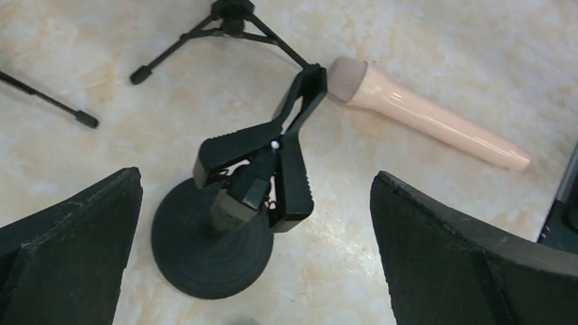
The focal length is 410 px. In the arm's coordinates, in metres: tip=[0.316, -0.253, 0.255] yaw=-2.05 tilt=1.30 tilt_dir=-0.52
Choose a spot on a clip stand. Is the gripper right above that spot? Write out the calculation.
Clip stand: at (210, 255)
Going straight down, the gripper lands at: (246, 192)
Error right in the picture ≈ -0.005 m
Error up in the picture ≈ 0.001 m
Picture right, in the arm's axes = (cos(yaw), sin(yaw)) = (cos(-2.05), sin(-2.05)) = (-0.461, -0.887)
Picture up, in the arm's axes = (-sin(yaw), cos(yaw)) = (0.887, -0.461)
Move = error right × picture right + error up × picture up = -0.005 × (-0.461, -0.887) + 0.001 × (0.887, -0.461) = (0.003, 0.004) m
Target = tip + move = (0.316, -0.253) + (0.003, 0.004) = (0.319, -0.249) m
Length of the move = √(0.003² + 0.004²) = 0.005 m
Lined up (within 0.02 m)? 0.005 < 0.02, so yes
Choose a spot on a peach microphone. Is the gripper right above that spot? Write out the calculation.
Peach microphone: at (360, 84)
Going straight down, the gripper lands at: (246, 192)
Error right in the picture ≈ 0.136 m
Error up in the picture ≈ 0.165 m
Picture right, in the arm's axes = (cos(yaw), sin(yaw)) = (cos(-2.05), sin(-2.05)) = (-0.461, -0.887)
Picture up, in the arm's axes = (-sin(yaw), cos(yaw)) = (0.887, -0.461)
Move = error right × picture right + error up × picture up = 0.136 × (-0.461, -0.887) + 0.165 × (0.887, -0.461) = (0.084, -0.197) m
Target = tip + move = (0.316, -0.253) + (0.084, -0.197) = (0.400, -0.450) m
Length of the move = √(0.084² + (-0.197)²) = 0.214 m
Lined up (within 0.02 m)? 0.214 ≥ 0.02, so no
